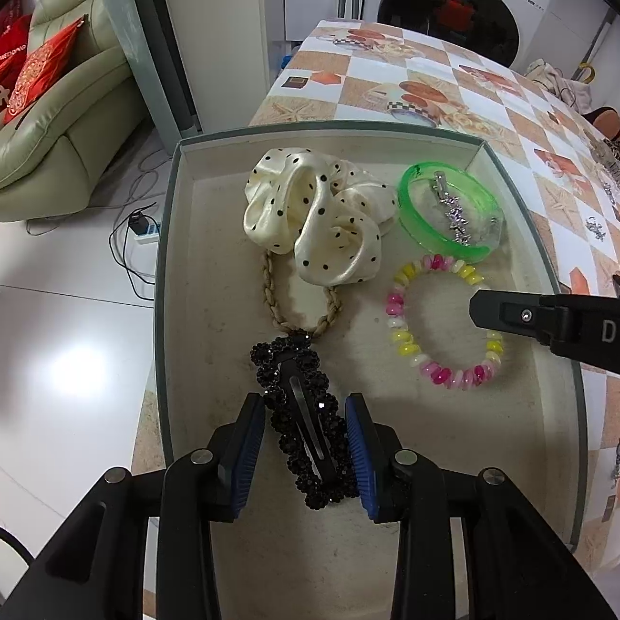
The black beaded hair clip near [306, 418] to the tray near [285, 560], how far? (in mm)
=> around 81 millimetres
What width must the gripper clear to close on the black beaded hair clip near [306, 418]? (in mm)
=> around 27 millimetres
